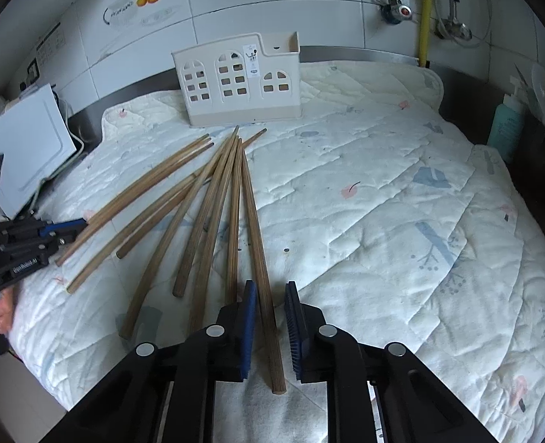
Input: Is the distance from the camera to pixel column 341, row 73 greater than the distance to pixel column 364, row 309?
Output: yes
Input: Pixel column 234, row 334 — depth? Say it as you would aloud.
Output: seven centimetres
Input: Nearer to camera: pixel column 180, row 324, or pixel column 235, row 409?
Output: pixel column 235, row 409
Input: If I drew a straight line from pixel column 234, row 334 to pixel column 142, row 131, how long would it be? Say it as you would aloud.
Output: forty-nine centimetres
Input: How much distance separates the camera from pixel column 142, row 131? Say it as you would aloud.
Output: forty-one centimetres
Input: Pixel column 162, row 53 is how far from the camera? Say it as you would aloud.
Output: thirty-six centimetres
